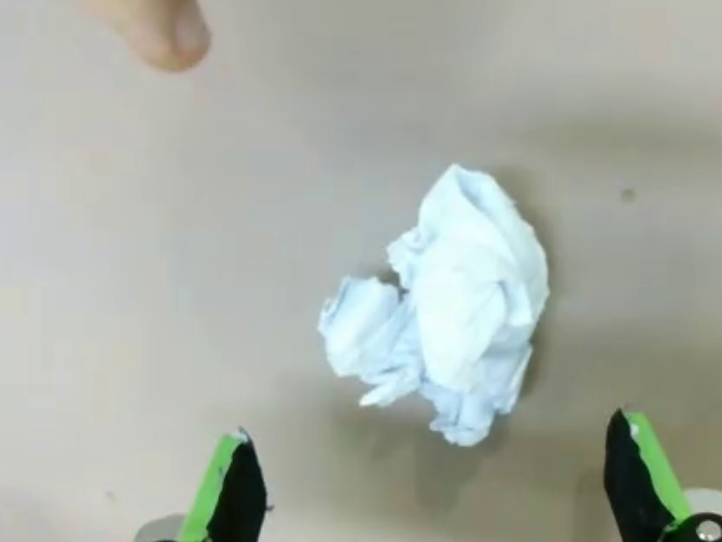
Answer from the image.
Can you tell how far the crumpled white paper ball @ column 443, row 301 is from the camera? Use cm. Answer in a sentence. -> The distance between the lens and the crumpled white paper ball @ column 443, row 301 is 13.6 cm.
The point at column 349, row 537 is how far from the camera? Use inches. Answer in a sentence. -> Relative to the camera, the point at column 349, row 537 sits at a depth of 7.1 in.
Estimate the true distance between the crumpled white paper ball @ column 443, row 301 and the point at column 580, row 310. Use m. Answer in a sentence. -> Measured in 3D, the distance from the crumpled white paper ball @ column 443, row 301 to the point at column 580, row 310 is 0.044 m.
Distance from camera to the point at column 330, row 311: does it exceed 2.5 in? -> Yep
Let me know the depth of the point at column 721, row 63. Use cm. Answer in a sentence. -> The camera sees the point at column 721, row 63 at a depth of 14.1 cm.
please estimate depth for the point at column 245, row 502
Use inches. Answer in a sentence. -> In camera coordinates, the point at column 245, row 502 has a depth of 5.0 in.
